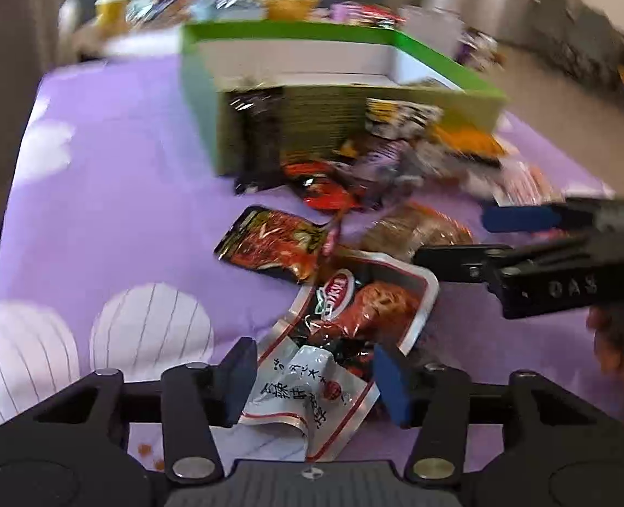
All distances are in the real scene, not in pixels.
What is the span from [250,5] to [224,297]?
102.5 cm

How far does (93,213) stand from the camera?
0.780 ft

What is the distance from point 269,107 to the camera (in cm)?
25.7

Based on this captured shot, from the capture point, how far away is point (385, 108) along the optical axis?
274mm

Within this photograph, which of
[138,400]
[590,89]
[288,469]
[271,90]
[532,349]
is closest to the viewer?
[288,469]

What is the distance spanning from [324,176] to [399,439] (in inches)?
7.11

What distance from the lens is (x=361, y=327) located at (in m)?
0.174

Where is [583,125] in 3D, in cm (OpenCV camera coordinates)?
(200.2, -94.1, 241.6)

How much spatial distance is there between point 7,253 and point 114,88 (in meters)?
0.254

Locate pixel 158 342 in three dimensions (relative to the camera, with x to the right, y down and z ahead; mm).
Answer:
(-72, 42, 180)

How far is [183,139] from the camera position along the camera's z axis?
0.318m

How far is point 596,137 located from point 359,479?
3.134 m

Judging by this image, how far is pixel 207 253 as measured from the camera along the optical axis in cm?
22.8

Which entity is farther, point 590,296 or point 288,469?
point 590,296

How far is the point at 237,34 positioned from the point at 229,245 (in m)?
0.292

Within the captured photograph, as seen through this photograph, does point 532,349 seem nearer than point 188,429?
No

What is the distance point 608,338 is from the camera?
181 millimetres

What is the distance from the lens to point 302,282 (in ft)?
0.703

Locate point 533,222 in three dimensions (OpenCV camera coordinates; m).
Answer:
(0.146, -0.021, 0.241)

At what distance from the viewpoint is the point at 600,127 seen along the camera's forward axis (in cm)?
252.4

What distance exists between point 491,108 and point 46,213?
38.5 centimetres

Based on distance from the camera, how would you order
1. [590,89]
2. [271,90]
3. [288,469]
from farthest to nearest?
[590,89] → [271,90] → [288,469]

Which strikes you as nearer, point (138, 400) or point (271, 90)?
point (138, 400)
